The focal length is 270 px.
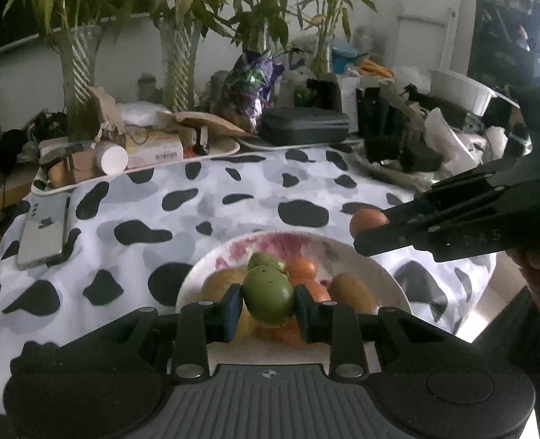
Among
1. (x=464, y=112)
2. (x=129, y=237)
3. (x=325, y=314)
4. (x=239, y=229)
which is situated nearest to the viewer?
(x=325, y=314)

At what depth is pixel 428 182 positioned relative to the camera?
46.3 cm

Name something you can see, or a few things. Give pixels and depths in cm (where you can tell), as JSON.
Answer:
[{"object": "brown kiwi", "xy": [352, 291], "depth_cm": 21.5}, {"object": "white floral plate", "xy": [380, 273], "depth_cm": 25.3}, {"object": "dark case", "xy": [305, 125], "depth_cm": 55.8}, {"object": "phone", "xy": [45, 231], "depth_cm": 27.5}, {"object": "small green fruit", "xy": [265, 260]}, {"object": "yellow-brown pear", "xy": [221, 284]}]

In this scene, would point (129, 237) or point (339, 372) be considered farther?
point (129, 237)

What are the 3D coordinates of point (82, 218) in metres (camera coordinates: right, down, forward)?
(-0.253, -0.004, 0.301)

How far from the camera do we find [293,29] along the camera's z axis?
108.7 centimetres

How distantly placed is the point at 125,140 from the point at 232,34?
1.107 ft

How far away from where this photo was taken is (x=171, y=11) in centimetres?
42.6

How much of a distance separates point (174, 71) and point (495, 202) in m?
0.62

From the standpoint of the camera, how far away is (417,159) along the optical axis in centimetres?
47.9

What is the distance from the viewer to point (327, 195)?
0.43m

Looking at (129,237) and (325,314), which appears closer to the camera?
(325,314)

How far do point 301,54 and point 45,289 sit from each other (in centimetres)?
130.7

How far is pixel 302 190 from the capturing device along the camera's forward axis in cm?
43.8

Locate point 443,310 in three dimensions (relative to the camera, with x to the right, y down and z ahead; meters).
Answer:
(0.194, 0.100, 0.244)

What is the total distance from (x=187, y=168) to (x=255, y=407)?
1.382ft

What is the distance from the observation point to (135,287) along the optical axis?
23.3 centimetres

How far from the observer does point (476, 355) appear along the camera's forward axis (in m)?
0.05
